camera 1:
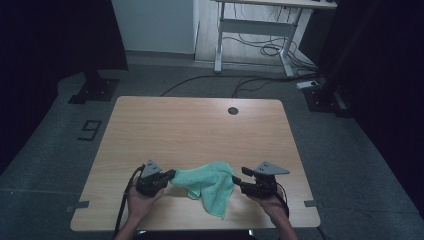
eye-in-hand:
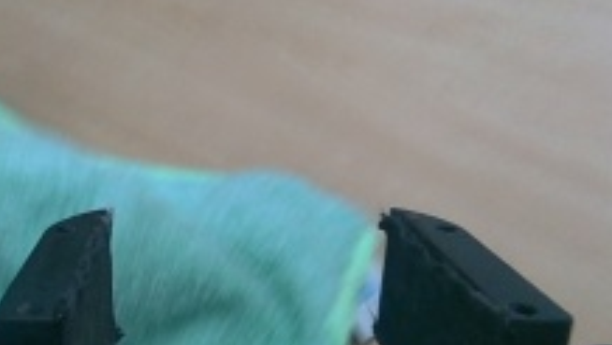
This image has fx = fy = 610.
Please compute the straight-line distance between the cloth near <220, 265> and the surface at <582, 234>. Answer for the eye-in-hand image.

0.132 m

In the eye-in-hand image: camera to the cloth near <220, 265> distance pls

0.192 m

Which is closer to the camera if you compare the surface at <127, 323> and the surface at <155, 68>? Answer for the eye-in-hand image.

the surface at <127, 323>

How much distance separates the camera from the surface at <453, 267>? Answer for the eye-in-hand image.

0.085 m

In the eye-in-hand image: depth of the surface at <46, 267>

0.077 m

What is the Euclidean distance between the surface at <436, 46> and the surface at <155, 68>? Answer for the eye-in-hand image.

0.145 m

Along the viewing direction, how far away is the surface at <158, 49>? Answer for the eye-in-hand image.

0.339 m

